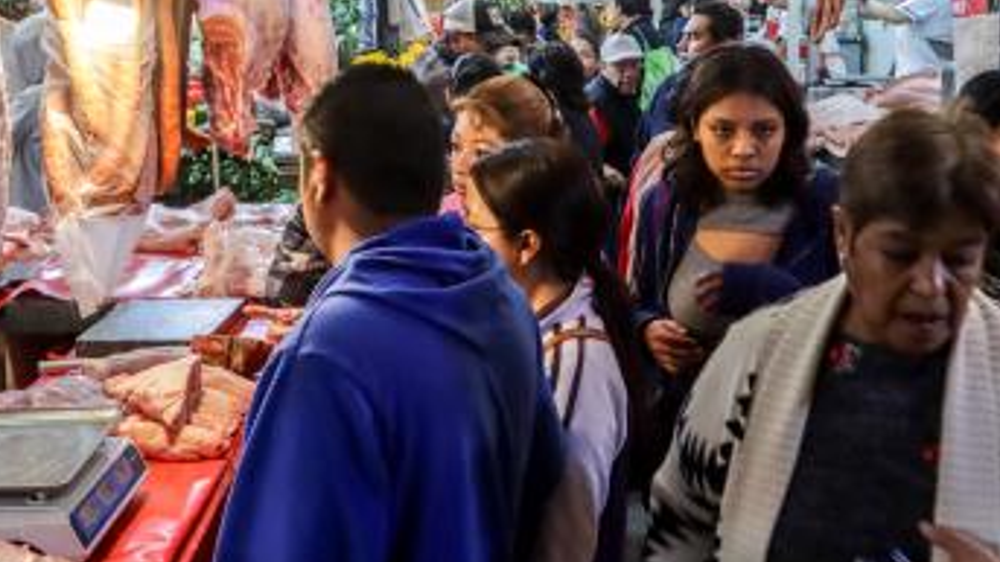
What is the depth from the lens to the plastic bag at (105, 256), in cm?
350.2
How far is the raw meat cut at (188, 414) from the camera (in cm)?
300.8
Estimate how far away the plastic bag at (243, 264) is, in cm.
442.8
